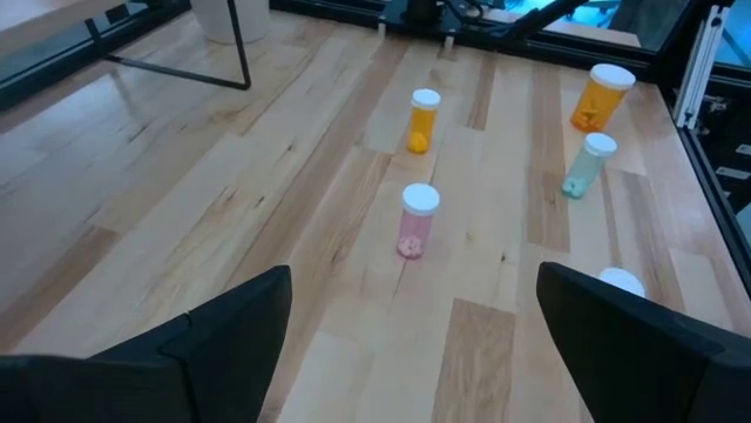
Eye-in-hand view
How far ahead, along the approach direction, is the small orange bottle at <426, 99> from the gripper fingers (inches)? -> 11.0 in from the fingertips.
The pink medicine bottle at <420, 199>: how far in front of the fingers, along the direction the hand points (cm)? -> 15.9 cm along the approach axis.
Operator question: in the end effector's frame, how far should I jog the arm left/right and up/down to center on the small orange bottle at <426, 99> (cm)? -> To center the small orange bottle at <426, 99> on the tool axis, the gripper moves 3.4 cm to the right and 3.5 cm up.
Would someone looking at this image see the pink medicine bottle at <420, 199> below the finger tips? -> No.
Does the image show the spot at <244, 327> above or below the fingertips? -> The spot at <244, 327> appears below the fingertips in the image.
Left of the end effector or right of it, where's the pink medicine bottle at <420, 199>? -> I'm going with right.
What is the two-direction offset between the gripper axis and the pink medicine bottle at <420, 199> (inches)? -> It's 0.7 in to the right and 1.0 in down.
